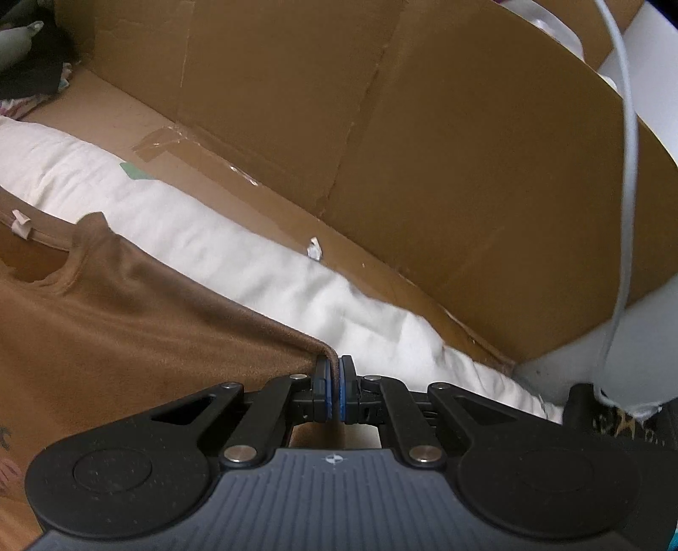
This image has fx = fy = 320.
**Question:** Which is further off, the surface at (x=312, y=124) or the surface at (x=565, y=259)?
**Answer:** That would be the surface at (x=312, y=124).

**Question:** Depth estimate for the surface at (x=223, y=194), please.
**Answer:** I'd say 0.247 m.

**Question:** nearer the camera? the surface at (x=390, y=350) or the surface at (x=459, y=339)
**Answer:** The surface at (x=390, y=350) is nearer the lens.

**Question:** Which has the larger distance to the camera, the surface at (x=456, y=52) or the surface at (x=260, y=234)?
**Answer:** I'd go with the surface at (x=260, y=234).

